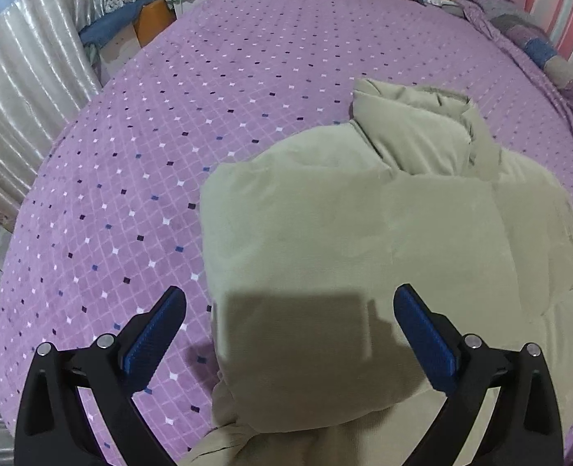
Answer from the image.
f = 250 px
* **measured distance the surface at (x=285, y=194) to the surface at (x=376, y=96):** 17.8 centimeters
* **distance from camera to the surface at (x=164, y=62):** 38.0 centimeters
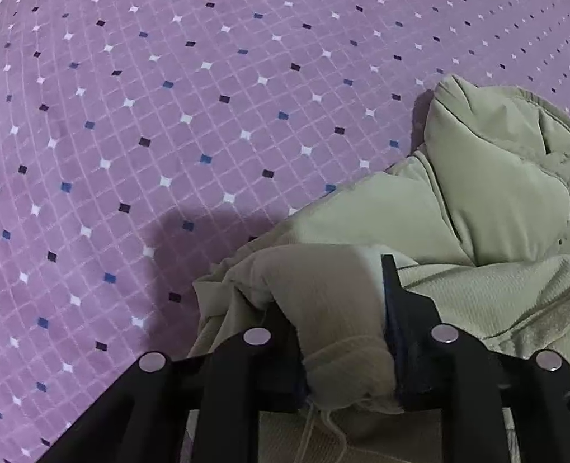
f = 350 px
* **measured distance the surface at (x=137, y=163) to the surface at (x=111, y=198):** 3.3 centimeters
* **distance from camera to the surface at (x=137, y=163):** 23.7 centimeters
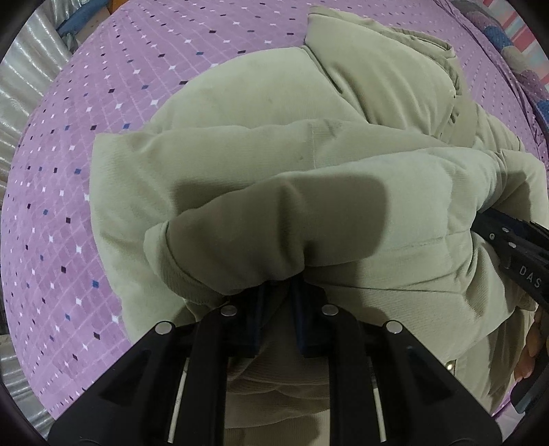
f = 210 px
* **measured distance the surface at (x=408, y=199) to the surface at (x=128, y=235):** 16.0 centimeters
* **distance from camera to the surface at (x=419, y=254):** 10.4 centimeters
